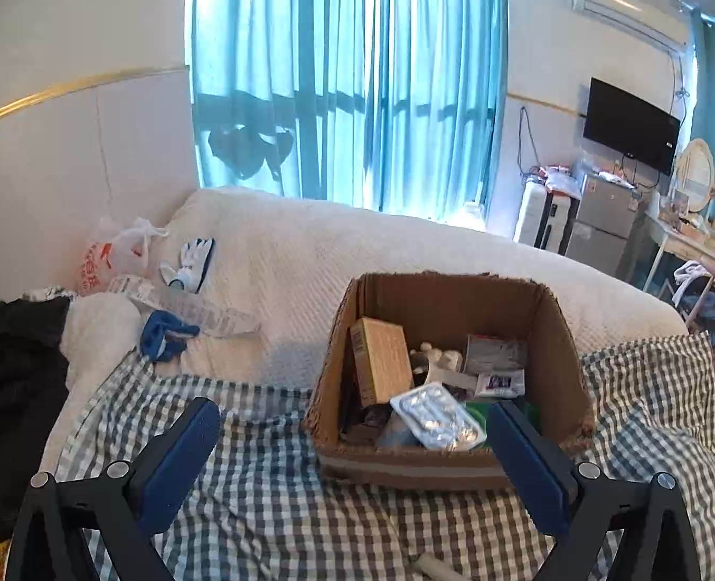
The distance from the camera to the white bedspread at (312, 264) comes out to 61.6 cm.
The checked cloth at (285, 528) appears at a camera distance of 24.5 cm.
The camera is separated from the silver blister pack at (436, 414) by 30.9 cm.
